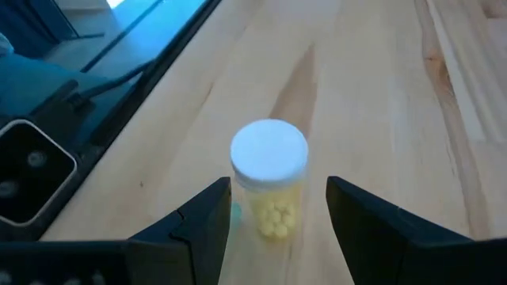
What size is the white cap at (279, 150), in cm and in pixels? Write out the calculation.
Real size ≈ 2.6 cm
Opposite edges: (231, 162), (307, 144)
Size in pixels = √((307 - 231)² + (162 - 144)²) = 78 px
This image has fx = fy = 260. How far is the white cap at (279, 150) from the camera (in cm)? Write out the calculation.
Depth = focal length × real size / size in pixels = 260 × 2.6 / 78 = 8.7 cm
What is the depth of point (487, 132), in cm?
15.6
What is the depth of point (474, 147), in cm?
15.1
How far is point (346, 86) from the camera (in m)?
0.194
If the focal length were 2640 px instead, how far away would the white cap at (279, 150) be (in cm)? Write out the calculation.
Depth = focal length × real size / size in pixels = 2640 × 2.6 / 78 = 88.0 cm
